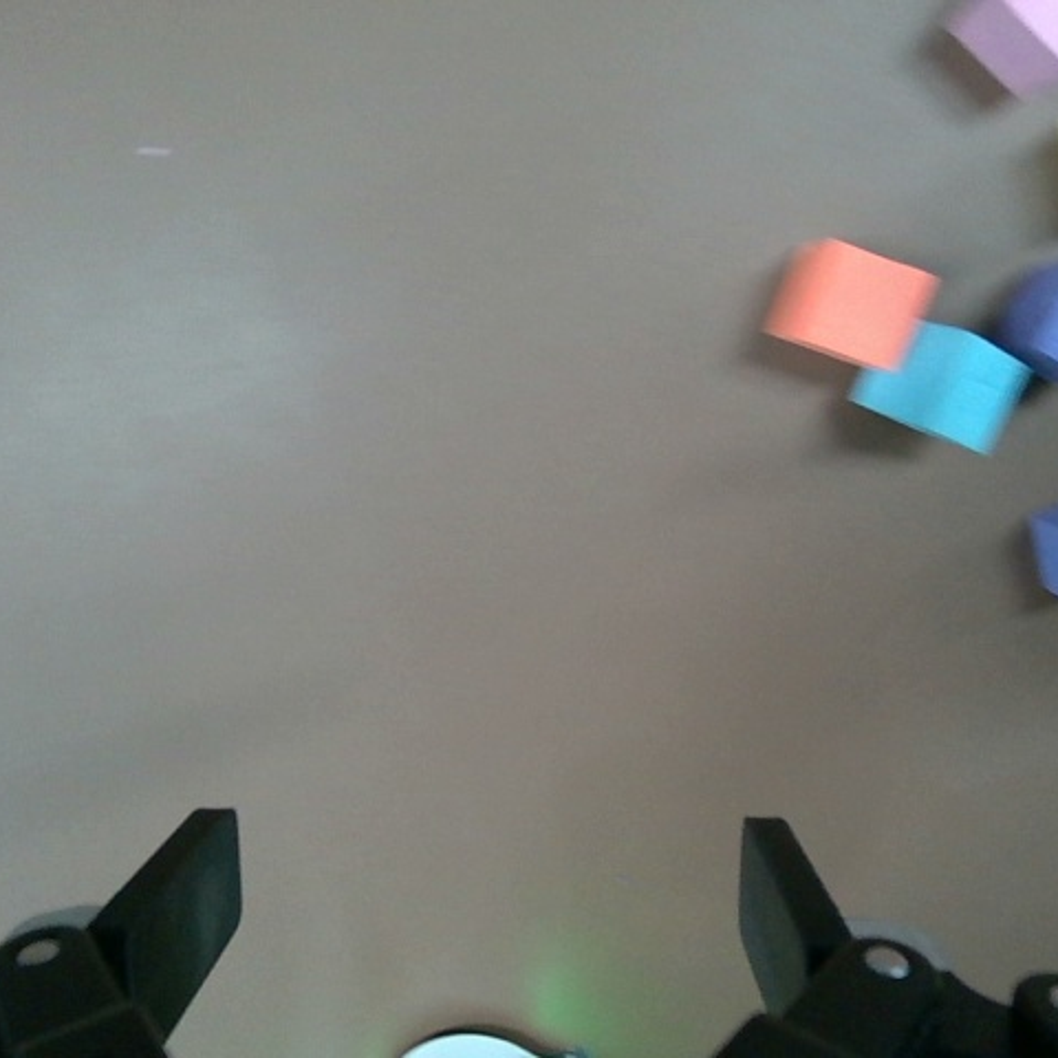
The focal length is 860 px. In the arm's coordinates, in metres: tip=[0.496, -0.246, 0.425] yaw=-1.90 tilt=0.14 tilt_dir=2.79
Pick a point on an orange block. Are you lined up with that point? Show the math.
Orange block: pixel (849, 303)
Going straight down, the gripper lands at: (530, 484)
Offset right in the image ≈ 0.192 m
Offset up in the image ≈ 0.114 m
Image right, in the arm's axes = (cos(yaw), sin(yaw)) = (cos(-1.90), sin(-1.90)) = (-0.323, -0.946)
Image up, in the arm's axes = (-sin(yaw), cos(yaw)) = (0.946, -0.323)
Move = offset right × image right + offset up × image up = 0.192 × (-0.323, -0.946) + 0.114 × (0.946, -0.323) = (0.046, -0.218) m
Goal = tip + move = (0.496, -0.246) + (0.046, -0.218) = (0.542, -0.464) m
Length of the move = √(0.046² + (-0.218)²) = 0.223 m
Lined up (within 0.02 m)? 0.223 ≥ 0.02, so no
